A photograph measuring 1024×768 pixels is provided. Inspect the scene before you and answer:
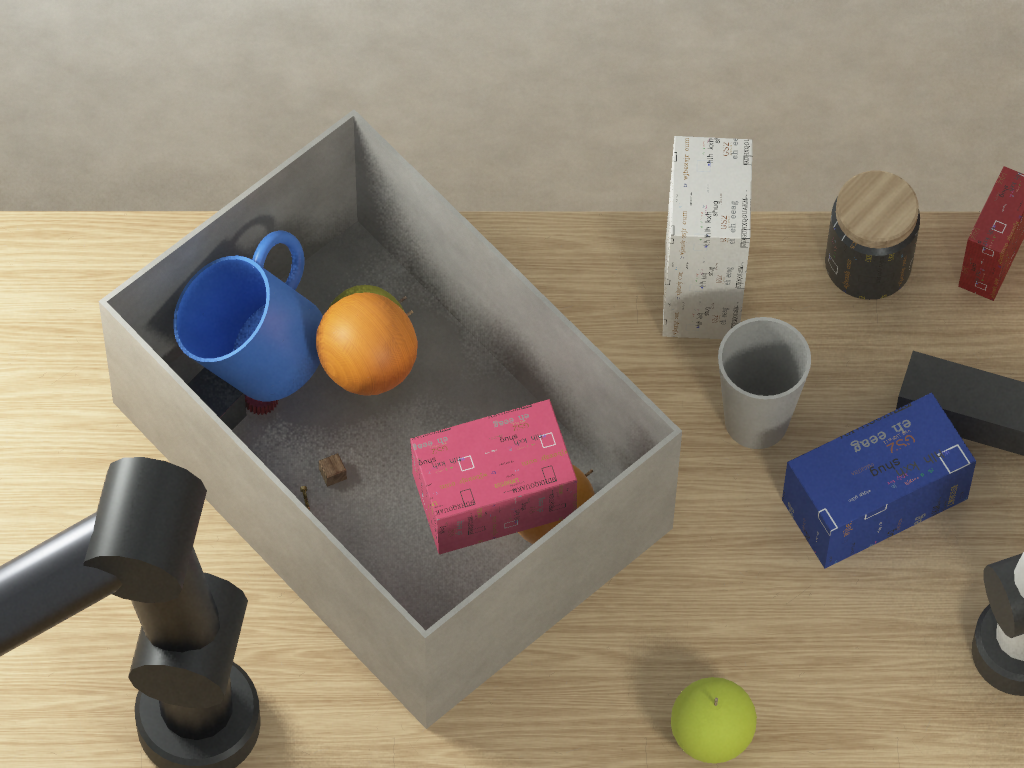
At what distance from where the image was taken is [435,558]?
3623 millimetres

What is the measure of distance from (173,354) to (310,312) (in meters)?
0.14

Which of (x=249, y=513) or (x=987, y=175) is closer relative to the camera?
(x=249, y=513)

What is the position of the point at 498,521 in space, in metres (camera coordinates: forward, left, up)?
(3.514, 0.010, -0.105)

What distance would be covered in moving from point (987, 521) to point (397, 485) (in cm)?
46.9

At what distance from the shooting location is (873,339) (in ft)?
12.21

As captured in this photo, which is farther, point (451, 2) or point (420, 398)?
point (451, 2)

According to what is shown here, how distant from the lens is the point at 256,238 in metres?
3.65

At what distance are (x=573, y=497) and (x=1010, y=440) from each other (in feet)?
1.25

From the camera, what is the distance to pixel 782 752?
3553mm

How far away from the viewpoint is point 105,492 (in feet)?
10.68

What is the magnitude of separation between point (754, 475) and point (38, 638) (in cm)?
58.2

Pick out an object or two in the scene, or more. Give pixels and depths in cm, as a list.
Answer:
- cup [761, 379]: 367.6 cm

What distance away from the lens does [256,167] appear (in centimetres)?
438.3

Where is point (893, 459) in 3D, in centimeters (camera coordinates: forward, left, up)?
(359.4, -29.8, -5.9)

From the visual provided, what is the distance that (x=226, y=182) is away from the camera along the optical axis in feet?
14.46

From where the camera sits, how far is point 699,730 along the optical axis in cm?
350.3

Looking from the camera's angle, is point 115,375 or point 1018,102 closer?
point 115,375
